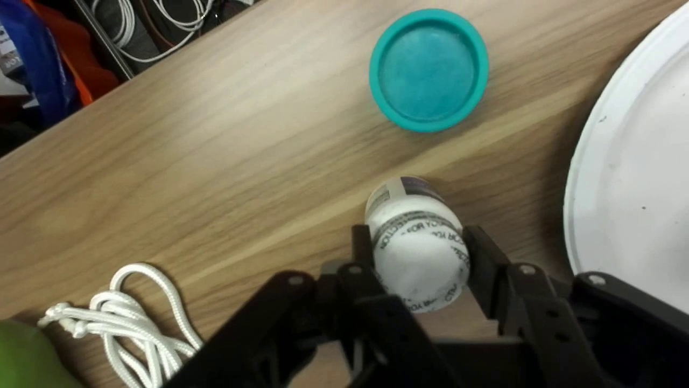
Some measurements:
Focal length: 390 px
[INFO] the point at <614, 206> distance from viewpoint: 22.1cm
[INFO] the point at <338, 137> depth: 23.5cm
[INFO] the point at <340, 84> depth value: 22.8cm
[INFO] distance from camera to the point at <381, 71>: 17.5cm
